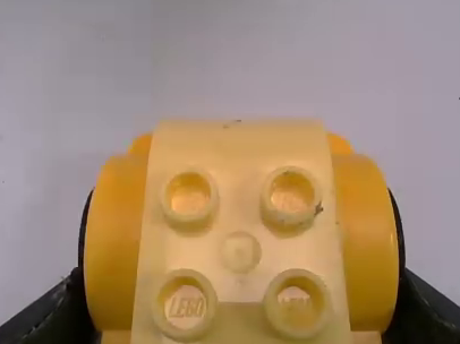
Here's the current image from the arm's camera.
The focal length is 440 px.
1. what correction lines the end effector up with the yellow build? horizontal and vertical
0.1 cm to the right, 2.6 cm up
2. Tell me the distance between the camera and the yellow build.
6.8 cm
